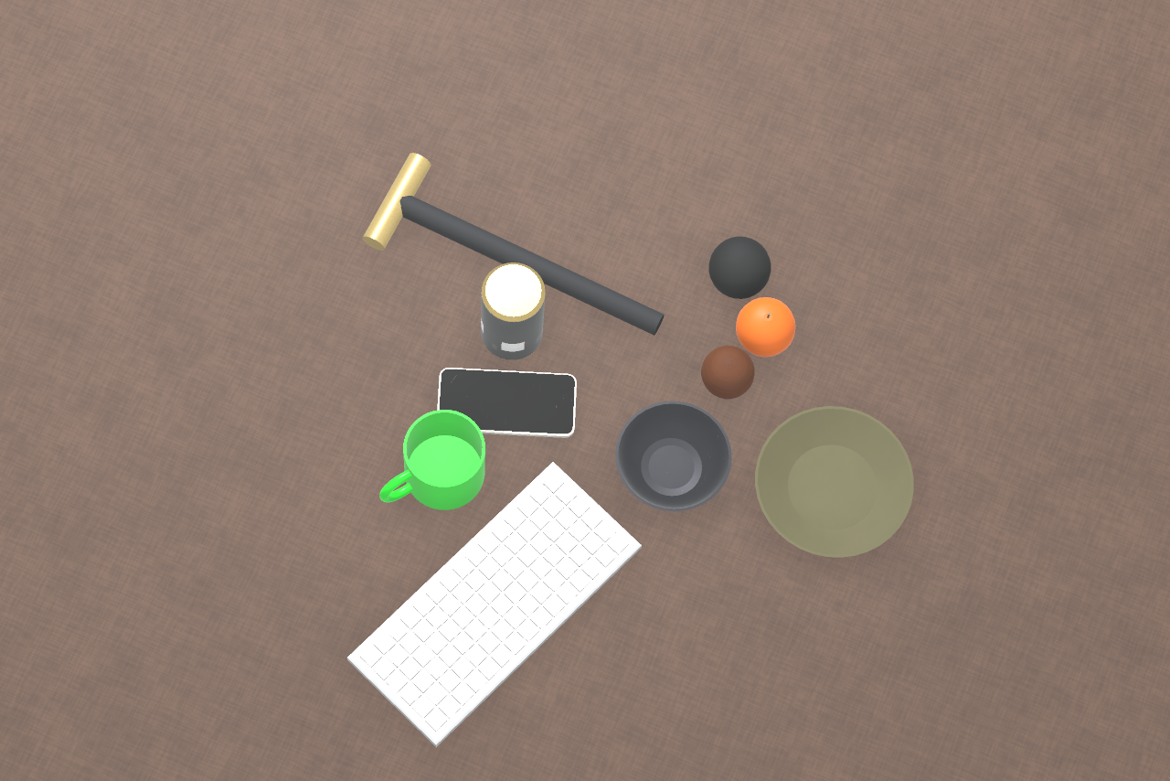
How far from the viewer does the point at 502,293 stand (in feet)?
10.969

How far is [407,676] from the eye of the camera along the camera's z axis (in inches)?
130.28

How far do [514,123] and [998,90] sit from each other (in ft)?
1.765

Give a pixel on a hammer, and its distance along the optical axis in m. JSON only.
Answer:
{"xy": [494, 247], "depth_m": 3.466}

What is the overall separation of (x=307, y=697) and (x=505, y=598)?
8.96 inches

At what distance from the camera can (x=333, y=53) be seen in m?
3.564

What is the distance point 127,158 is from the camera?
3.513m

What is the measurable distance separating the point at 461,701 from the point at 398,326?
42.2 centimetres

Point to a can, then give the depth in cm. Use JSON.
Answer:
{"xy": [512, 311], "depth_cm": 333.7}

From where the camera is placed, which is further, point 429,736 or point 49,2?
point 49,2

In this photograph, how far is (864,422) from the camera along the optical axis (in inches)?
134.54

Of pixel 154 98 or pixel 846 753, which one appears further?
pixel 154 98

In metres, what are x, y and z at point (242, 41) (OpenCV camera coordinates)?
(-0.378, -0.385, 3.565)

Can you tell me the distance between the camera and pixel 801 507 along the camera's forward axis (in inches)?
133.85

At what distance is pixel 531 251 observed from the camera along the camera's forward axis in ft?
11.458

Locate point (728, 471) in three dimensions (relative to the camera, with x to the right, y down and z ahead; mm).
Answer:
(149, 84, 3372)

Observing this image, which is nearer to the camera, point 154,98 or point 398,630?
point 398,630

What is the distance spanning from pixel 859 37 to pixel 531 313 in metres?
0.541

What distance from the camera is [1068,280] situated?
11.493 feet
